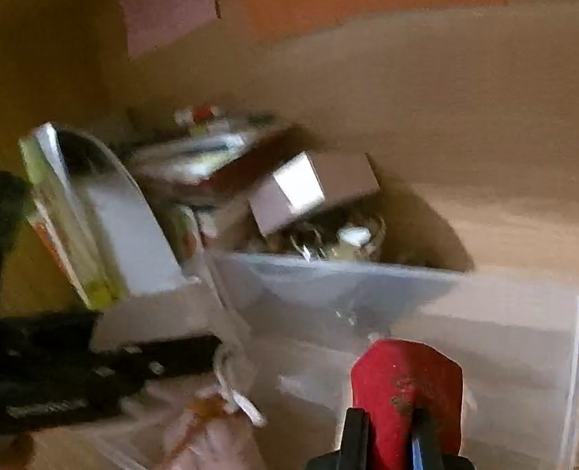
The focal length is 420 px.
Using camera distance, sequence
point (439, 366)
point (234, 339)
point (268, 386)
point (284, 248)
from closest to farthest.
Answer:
1. point (439, 366)
2. point (234, 339)
3. point (268, 386)
4. point (284, 248)

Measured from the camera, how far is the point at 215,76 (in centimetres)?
38.3

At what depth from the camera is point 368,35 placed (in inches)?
11.05

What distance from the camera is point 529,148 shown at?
248 millimetres

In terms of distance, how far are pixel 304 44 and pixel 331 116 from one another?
0.213 feet

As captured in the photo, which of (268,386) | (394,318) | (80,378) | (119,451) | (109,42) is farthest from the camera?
(109,42)

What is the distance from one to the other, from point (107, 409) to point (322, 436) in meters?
0.132

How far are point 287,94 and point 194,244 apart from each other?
0.474 feet

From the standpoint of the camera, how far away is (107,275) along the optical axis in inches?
16.29

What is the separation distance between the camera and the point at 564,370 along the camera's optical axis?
0.186 metres

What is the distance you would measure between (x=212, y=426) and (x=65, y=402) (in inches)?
2.64

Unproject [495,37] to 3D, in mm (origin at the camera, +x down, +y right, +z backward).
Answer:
(-134, 121, -228)

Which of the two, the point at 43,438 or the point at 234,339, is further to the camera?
the point at 43,438

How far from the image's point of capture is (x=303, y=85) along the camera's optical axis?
13.16 inches

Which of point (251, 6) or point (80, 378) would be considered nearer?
point (80, 378)

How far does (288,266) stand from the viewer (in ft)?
0.879

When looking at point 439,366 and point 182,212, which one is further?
point 182,212

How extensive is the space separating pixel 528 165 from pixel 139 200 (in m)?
0.280

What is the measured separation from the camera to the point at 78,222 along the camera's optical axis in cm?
38.3

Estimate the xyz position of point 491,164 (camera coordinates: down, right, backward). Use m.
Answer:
(-0.054, 0.138, -0.271)

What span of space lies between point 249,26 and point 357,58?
0.106 meters

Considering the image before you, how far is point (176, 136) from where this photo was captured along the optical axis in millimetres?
376

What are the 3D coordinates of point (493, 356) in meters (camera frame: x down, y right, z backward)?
(0.068, 0.116, -0.213)
